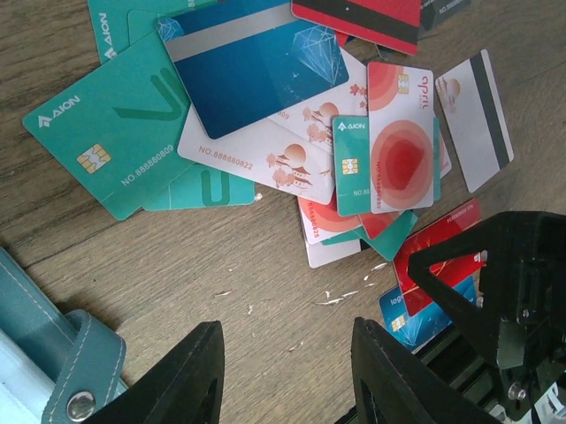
farther from the fingertips — the red card at <453, 271> or the white card at <263, 154>?
the red card
Direction check: does moving the blue card at <248, 61> to the red card at <453, 271> mean going left or right in the image?
right
To reach the blue card at <248, 61>, which is stationary, would the red card at <453, 271> move closer to the camera or farther from the camera?
closer
To be placed on the red card at <453, 271>, does the blue card at <248, 61> have to go down or up in the frame?
down
